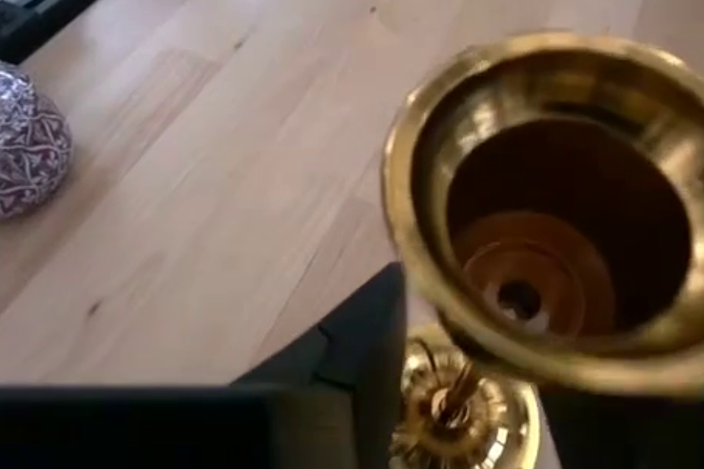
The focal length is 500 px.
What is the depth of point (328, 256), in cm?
20.3
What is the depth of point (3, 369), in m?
0.175
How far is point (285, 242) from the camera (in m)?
0.206
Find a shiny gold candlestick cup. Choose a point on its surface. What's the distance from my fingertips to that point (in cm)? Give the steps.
Where the fingertips would meet: at (471, 285), depth ≈ 10.9 cm
Shiny gold candlestick cup: at (596, 217), depth ≈ 8.1 cm
Forward = object depth - fingertip depth = 8.1 - 10.9 = -2.8 cm
Right of the fingertips ≈ 1.8 cm
Down from the fingertips ≈ -1.6 cm
Distance = √(forward² + right² + down²) = √((-2.8)² + 1.8² + (-1.6)²) = 3.7 cm
